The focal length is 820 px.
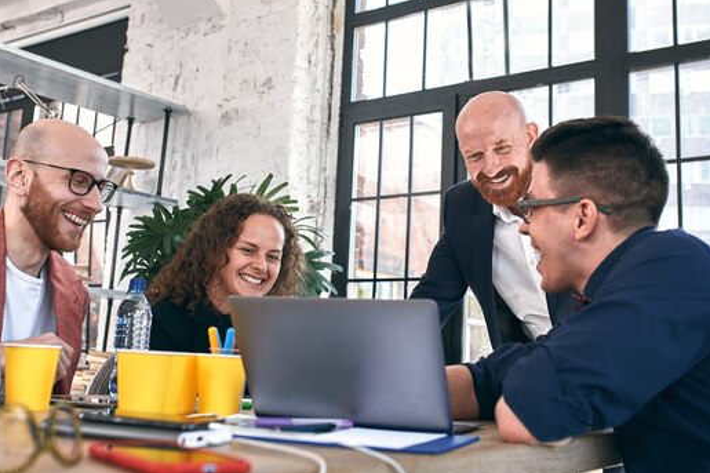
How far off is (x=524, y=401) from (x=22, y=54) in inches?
153

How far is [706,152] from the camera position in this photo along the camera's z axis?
3.28 m

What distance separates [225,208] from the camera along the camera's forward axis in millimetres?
2307

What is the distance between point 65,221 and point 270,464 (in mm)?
1503

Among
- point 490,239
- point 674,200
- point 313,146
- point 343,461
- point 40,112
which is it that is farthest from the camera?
point 40,112

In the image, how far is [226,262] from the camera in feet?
7.35

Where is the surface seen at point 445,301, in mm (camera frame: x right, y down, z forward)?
(276, 197, 2506)

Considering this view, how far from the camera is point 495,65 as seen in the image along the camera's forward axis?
3934 mm

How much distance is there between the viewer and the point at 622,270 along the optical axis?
1.12 metres

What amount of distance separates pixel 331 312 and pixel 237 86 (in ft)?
12.2

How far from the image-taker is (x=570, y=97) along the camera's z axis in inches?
145

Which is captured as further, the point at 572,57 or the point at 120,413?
the point at 572,57

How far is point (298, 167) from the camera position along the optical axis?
427 centimetres

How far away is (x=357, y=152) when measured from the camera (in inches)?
175

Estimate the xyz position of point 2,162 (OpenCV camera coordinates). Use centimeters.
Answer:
(-173, -36, 399)

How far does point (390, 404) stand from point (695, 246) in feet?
1.63

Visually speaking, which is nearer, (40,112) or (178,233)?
(178,233)

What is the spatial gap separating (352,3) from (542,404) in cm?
388

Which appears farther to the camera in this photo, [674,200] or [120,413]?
[674,200]

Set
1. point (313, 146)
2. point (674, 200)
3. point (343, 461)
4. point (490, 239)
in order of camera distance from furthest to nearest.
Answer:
1. point (313, 146)
2. point (674, 200)
3. point (490, 239)
4. point (343, 461)

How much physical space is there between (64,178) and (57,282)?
27 centimetres

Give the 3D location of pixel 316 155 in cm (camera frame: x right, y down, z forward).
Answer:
(-21, -43, 438)

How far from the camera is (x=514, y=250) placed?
238 centimetres
